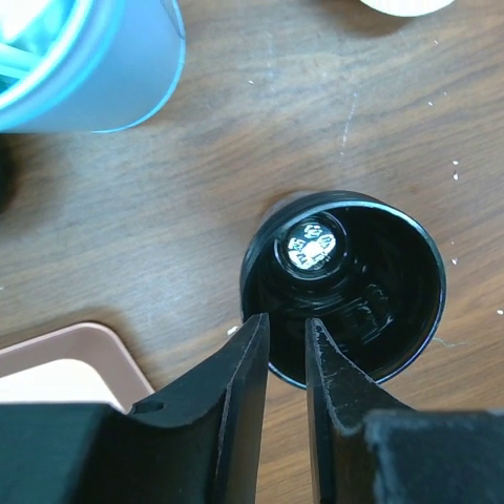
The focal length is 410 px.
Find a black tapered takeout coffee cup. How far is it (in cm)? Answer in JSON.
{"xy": [338, 257], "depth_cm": 25.4}
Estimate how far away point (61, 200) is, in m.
0.251
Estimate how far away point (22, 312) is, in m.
0.267
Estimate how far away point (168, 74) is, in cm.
22.3
